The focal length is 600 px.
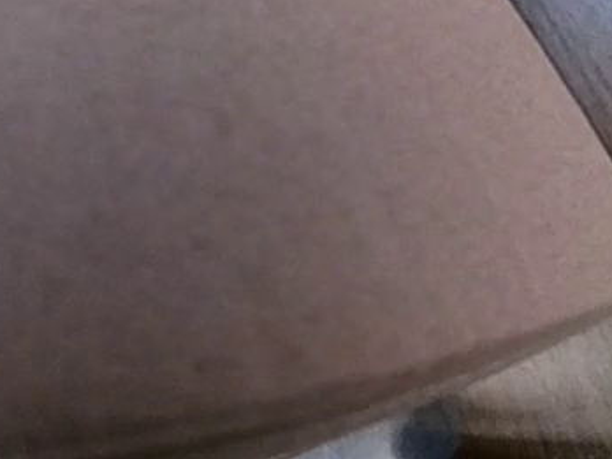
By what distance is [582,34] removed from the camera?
85mm

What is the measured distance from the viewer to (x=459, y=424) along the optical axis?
0.342ft

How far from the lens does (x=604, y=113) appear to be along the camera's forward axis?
0.273 feet

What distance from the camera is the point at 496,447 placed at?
9.8cm

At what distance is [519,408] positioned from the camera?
0.311ft

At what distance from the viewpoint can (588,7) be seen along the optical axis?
0.274 feet

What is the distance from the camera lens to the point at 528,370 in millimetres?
94
